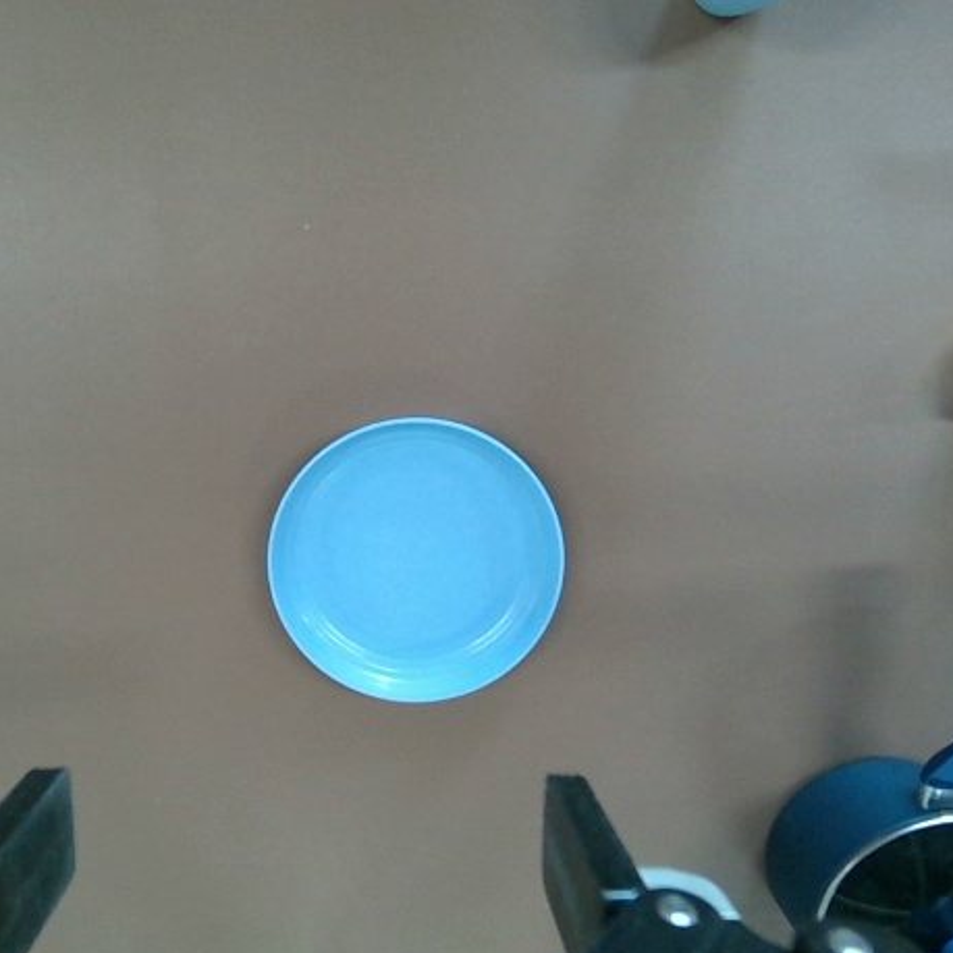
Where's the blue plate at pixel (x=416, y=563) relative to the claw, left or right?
right

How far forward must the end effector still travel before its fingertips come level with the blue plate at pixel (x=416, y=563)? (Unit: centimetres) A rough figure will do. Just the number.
39

